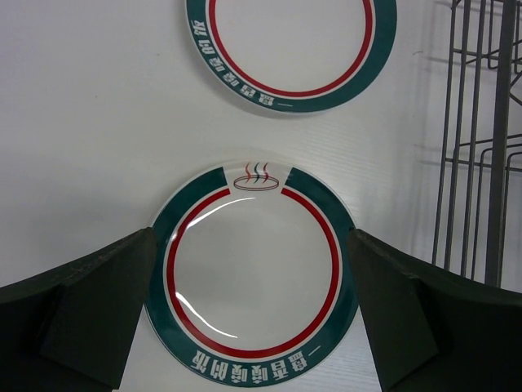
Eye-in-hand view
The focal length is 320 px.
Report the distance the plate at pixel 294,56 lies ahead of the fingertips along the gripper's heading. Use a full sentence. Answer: Only counting the approach direction, the plate at pixel 294,56 is forward of the fingertip plane by 21.6 centimeters.
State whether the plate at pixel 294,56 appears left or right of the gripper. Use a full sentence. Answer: For alignment with the plate at pixel 294,56, the direction of travel is right.
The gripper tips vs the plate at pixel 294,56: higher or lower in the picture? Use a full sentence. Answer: In the picture, the gripper tips appear lower than the plate at pixel 294,56.
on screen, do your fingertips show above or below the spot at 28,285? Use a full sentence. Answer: In the 2D image, the fingertips are above the spot at 28,285.
